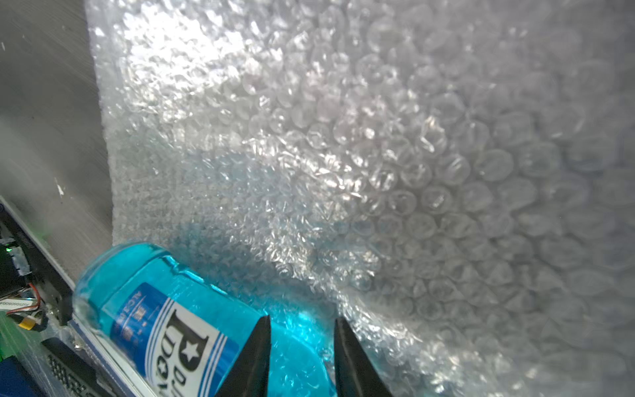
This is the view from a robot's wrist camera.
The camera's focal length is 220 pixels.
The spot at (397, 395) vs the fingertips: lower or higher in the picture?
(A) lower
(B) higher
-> A
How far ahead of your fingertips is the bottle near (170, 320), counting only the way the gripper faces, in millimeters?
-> 7 mm
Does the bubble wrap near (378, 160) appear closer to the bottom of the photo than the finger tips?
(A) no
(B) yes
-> A
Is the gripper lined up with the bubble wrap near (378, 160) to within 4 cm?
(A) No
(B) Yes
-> A
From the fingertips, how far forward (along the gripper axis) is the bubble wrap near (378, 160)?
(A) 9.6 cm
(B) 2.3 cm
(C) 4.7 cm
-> B
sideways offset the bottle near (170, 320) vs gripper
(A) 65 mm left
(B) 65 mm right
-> A
